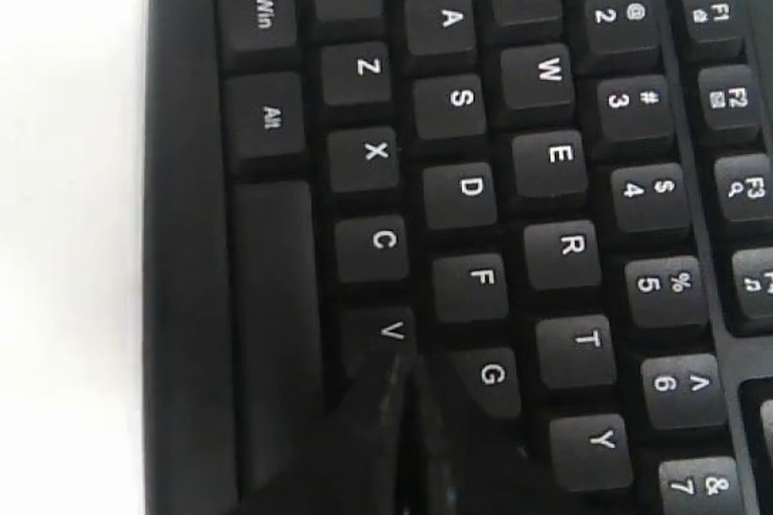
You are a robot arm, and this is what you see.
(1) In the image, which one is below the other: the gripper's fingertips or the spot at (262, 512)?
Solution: The spot at (262, 512) appears below the gripper's fingertips in the image.
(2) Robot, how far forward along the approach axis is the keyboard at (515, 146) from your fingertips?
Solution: About 0.041 m, forward only.
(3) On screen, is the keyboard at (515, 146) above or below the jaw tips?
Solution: In the picture, the keyboard at (515, 146) is above the jaw tips.
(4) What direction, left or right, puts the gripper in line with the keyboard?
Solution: Right, that's it.
